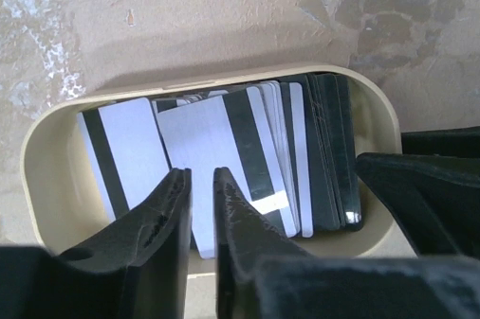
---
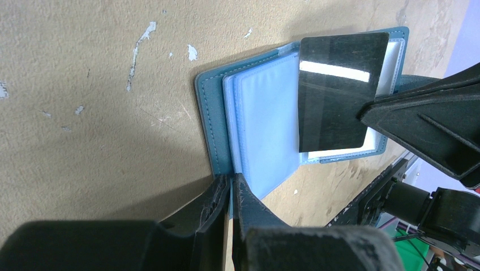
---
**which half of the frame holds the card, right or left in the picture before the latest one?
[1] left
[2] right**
[1]

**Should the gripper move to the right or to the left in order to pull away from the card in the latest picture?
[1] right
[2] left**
[2]

